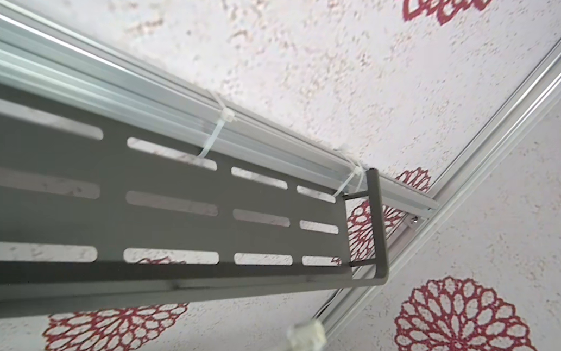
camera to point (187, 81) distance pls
25.6 cm
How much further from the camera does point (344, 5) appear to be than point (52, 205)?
12.9 cm
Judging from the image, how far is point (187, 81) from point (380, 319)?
60.6 cm
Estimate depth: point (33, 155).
16.8 cm
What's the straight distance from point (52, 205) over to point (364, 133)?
33.8 cm
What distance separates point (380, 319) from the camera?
70.1 cm
